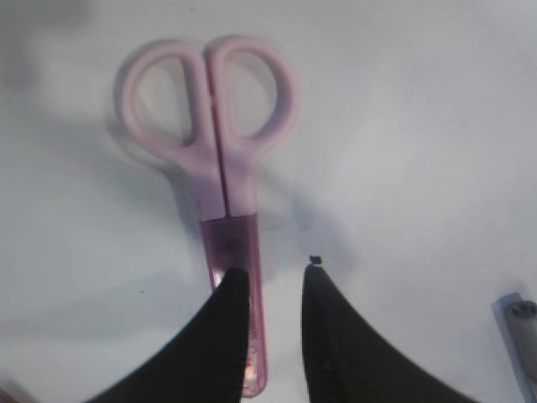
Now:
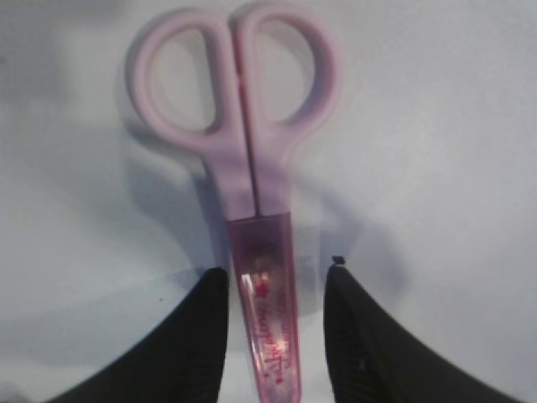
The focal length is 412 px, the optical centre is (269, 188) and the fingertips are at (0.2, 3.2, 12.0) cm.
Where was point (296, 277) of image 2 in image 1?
[261, 268]
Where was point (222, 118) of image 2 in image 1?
[197, 132]
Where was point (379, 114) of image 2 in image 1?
[333, 128]
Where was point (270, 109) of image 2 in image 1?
[238, 125]
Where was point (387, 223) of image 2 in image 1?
[340, 217]
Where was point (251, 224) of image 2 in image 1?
[221, 224]
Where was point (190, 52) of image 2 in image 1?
[170, 75]
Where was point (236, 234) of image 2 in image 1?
[208, 233]
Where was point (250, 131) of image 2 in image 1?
[221, 144]
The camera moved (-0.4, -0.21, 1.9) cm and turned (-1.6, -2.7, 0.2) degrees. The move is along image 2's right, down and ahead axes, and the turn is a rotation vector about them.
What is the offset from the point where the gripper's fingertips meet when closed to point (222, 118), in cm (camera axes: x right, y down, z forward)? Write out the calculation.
In image 1: (197, 132)
Lens distortion: small
Corrected for the turn = (197, 132) rotated by (1.6, 2.7, -0.2) degrees = (216, 121)
Parallax in x = 216 - 222 = -6 px, too small to triangulate
Depth ≈ 11.0 cm
Right of the camera = (x - centre x) × depth / focal length = (222 - 269) × 11.0 / 412 = -1.3 cm
Down from the camera = (y - centre y) × depth / focal length = (118 - 188) × 11.0 / 412 = -1.9 cm
From the fingertips = (right, down, depth) - fingertips = (-1.3, -1.9, 11.0) - (0.2, 3.2, 12.0) = (-1.5, -5.1, -1.0) cm
If I closed now, would that point be between the fingertips? no
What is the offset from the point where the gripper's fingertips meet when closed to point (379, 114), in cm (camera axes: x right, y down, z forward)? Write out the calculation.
In image 1: (333, 128)
Lens distortion: small
Corrected for the turn = (333, 128) rotated by (1.6, 2.7, -0.2) degrees = (353, 115)
Parallax in x = 353 - 379 = -26 px
Pixels from centre = 353 - 269 = 84 px
Depth = (focal length × move right - pixels from centre × move ahead) / parallax = (412 × (-0.4) - 84 × 1.9) / (-26) = (-164.8 - 159.6) / (-26) = -324.4 / (-26) = 12.5 cm
Right of the camera = (x - centre x) × depth / focal length = (379 - 269) × 12.5 / 412 = 3.3 cm
Down from the camera = (y - centre y) × depth / focal length = (114 - 188) × 12.5 / 412 = -2.2 cm
From the fingertips = (right, down, depth) - fingertips = (3.3, -2.2, 12.5) - (0.2, 3.2, 12.0) = (3.1, -5.4, 0.5) cm
If I closed now, would that point be between the fingertips? no
